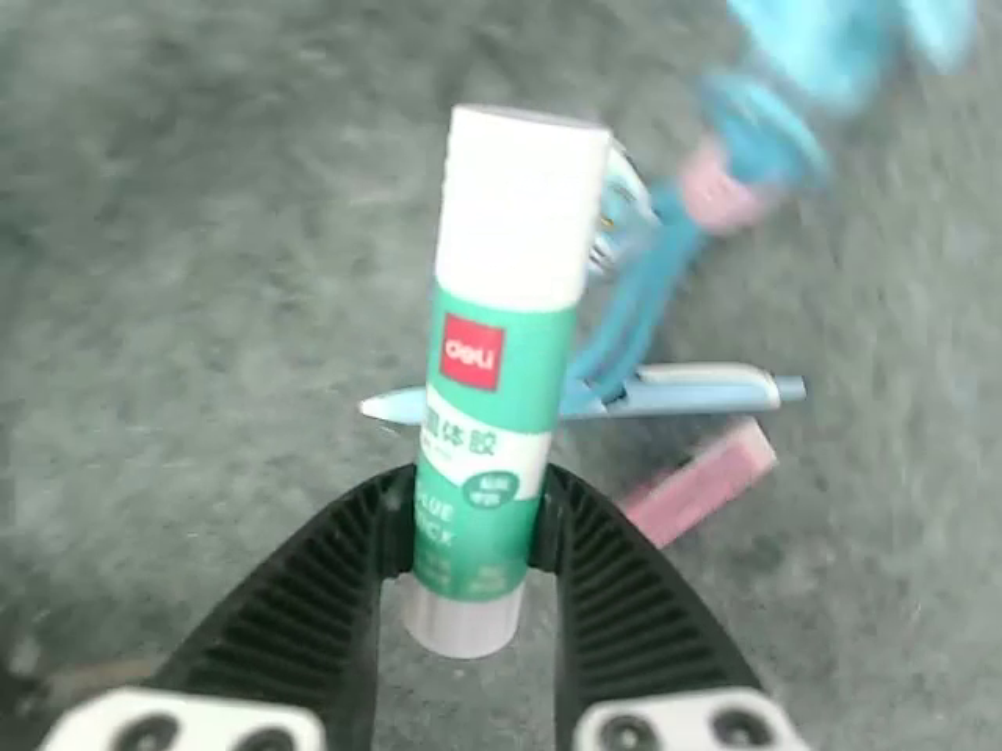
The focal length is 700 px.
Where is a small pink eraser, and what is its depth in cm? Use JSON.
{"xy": [683, 496], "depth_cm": 22.6}
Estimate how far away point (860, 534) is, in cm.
25.3
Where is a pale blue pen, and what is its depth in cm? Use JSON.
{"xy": [691, 387], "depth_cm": 22.8}
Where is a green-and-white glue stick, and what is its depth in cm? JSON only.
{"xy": [523, 171], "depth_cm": 9.1}
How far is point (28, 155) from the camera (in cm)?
19.3
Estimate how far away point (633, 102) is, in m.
0.22
